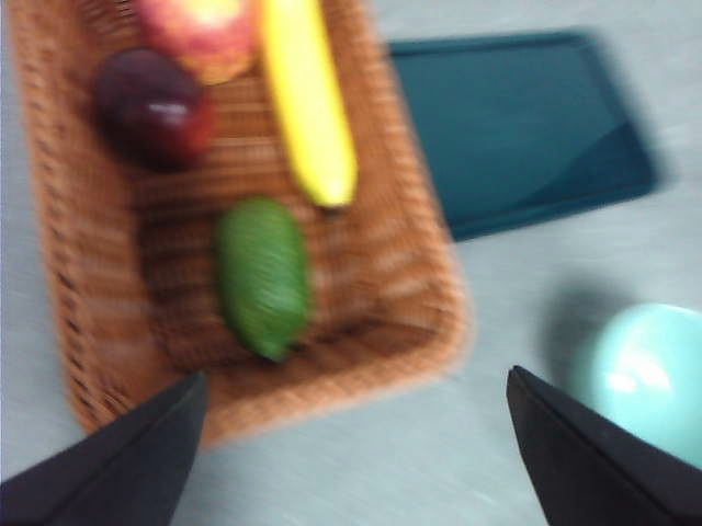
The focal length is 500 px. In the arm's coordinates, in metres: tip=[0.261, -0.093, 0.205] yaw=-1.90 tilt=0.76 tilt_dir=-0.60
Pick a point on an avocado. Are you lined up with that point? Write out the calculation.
Avocado: pixel (260, 276)
Spot straight below the gripper: (296, 419)
Gap right in the image: about -0.023 m
Gap up in the image: about 0.069 m
Image right, in the arm's axes = (cos(yaw), sin(yaw)) = (cos(-1.90), sin(-1.90)) = (-0.323, -0.946)
Image up, in the arm's axes = (-sin(yaw), cos(yaw)) = (0.946, -0.323)
Move = gap right * image right + gap up * image up = -0.023 * (-0.323, -0.946) + 0.069 * (0.946, -0.323) = (0.073, -0.001) m
Target = tip + move = (0.261, -0.093) + (0.073, -0.001) = (0.334, -0.094) m
Length of the move = sqrt(0.073^2 + (-0.001)^2) = 0.073 m
Lined up (within 0.02 m)? 0.073 >= 0.02, so no
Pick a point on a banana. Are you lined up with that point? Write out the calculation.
Banana: pixel (307, 104)
Spot straight below the gripper: (296, 419)
Gap right in the image: about -0.001 m
Gap up in the image: about 0.180 m
Image right, in the arm's axes = (cos(yaw), sin(yaw)) = (cos(-1.90), sin(-1.90)) = (-0.323, -0.946)
Image up, in the arm's axes = (-sin(yaw), cos(yaw)) = (0.946, -0.323)
Move = gap right * image right + gap up * image up = -0.001 * (-0.323, -0.946) + 0.180 * (0.946, -0.323) = (0.171, -0.057) m
Target = tip + move = (0.261, -0.093) + (0.171, -0.057) = (0.432, -0.150) m
Length of the move = sqrt(0.171^2 + (-0.057)^2) = 0.180 m
Lined up (within 0.02 m)? 0.180 >= 0.02, so no
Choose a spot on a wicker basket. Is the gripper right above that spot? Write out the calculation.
Wicker basket: pixel (66, 328)
Spot straight below the gripper: (296, 419)
Gap right in the image: about -0.105 m
Gap up in the image: about 0.037 m
Image right, in the arm's axes = (cos(yaw), sin(yaw)) = (cos(-1.90), sin(-1.90)) = (-0.323, -0.946)
Image up, in the arm's axes = (-sin(yaw), cos(yaw)) = (0.946, -0.323)
Move = gap right * image right + gap up * image up = -0.105 * (-0.323, -0.946) + 0.037 * (0.946, -0.323) = (0.069, 0.087) m
Target = tip + move = (0.261, -0.093) + (0.069, 0.087) = (0.330, -0.006) m
Length of the move = sqrt(0.069^2 + 0.087^2) = 0.111 m
Lined up (within 0.02 m)? 0.111 >= 0.02, so no
